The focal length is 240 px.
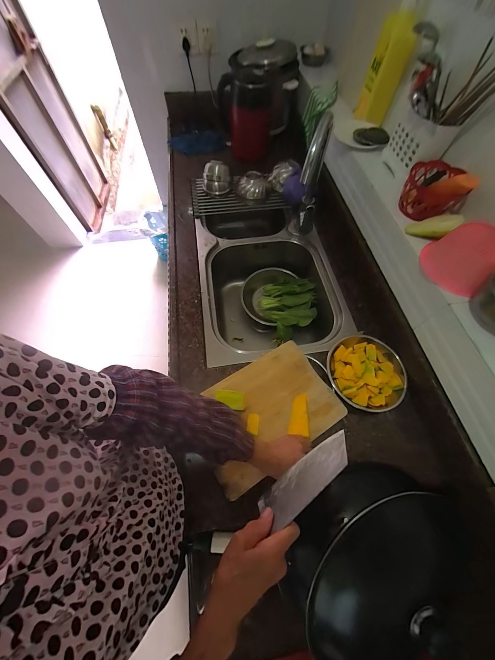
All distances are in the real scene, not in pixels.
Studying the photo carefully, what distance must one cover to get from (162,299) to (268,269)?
0.92 meters

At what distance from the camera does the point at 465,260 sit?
44.8 centimetres

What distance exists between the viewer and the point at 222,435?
1.303ft

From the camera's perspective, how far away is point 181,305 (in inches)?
26.73

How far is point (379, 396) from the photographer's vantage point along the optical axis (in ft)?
1.83

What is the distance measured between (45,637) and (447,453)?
24.60 inches

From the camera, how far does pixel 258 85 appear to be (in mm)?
820

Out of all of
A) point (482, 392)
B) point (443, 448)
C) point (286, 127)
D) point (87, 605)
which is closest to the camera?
point (87, 605)

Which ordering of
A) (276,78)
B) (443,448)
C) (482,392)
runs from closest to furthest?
1. (482,392)
2. (443,448)
3. (276,78)

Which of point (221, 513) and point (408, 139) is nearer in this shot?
point (221, 513)

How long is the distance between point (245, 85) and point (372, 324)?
0.89 metres

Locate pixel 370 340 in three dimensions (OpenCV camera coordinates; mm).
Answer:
(314, 27, 604)

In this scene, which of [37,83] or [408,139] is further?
[37,83]

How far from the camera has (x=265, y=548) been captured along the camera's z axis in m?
0.28

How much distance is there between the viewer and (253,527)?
1.015ft

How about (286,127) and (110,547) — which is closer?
(110,547)

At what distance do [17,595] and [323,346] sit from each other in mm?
612

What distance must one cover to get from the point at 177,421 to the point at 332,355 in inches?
16.52

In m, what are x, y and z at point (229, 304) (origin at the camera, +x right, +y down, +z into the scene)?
(-0.067, -0.097, 0.912)

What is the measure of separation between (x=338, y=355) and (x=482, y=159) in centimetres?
55.3

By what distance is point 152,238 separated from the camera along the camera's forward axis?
56.94 inches

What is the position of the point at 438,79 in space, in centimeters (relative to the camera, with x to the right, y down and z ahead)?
(38.1, -50.1, 47.5)

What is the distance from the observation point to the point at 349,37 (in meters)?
0.87
